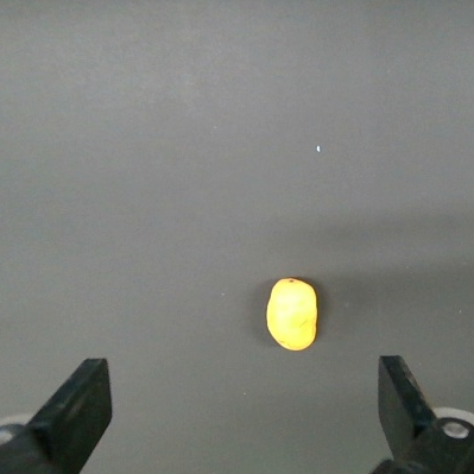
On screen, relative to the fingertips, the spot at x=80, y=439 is lower.
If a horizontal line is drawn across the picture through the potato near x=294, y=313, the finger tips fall below it.
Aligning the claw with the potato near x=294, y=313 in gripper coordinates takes 0.03 meters to the right and 0.09 meters down.
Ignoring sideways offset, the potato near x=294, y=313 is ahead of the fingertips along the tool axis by 0.37 meters.
